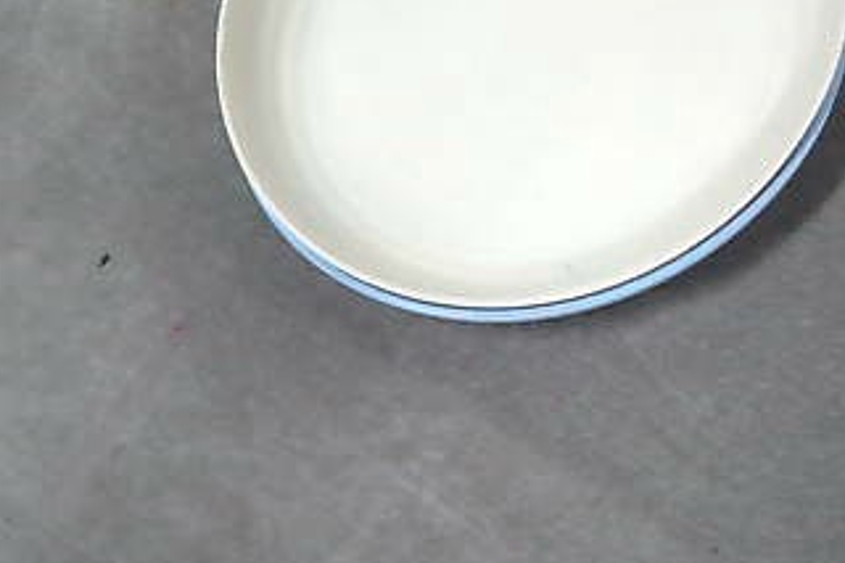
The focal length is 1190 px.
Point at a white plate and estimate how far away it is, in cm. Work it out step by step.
Pixel: (534, 14)
Opposite edges: (217, 48), (843, 48)
Span in pixels = 843 − 217 = 626 px
Physical span ≈ 19.8 cm
Depth = focal length × physical span / span in pixels = 1190 × 19.8 / 626 = 37.6 cm
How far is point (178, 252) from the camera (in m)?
0.424
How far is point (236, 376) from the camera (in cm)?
40.1
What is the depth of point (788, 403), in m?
0.347
